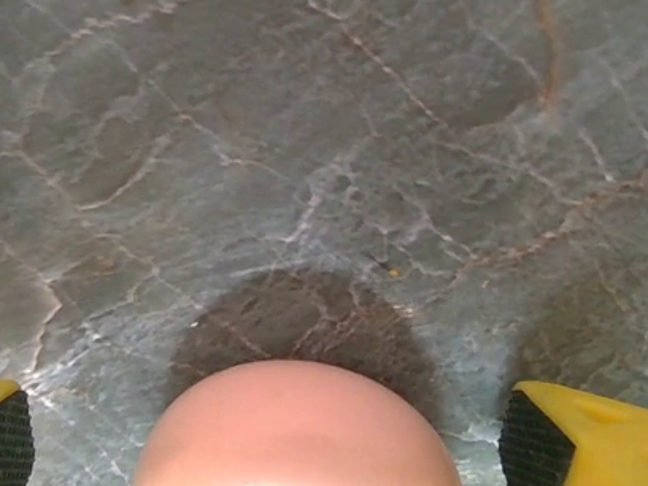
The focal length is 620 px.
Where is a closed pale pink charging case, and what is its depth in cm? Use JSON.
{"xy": [297, 467], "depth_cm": 8.1}
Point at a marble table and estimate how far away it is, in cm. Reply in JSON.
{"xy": [226, 38], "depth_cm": 7.8}
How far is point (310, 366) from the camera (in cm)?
9.2
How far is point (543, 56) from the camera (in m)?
0.073
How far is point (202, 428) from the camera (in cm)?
8.7
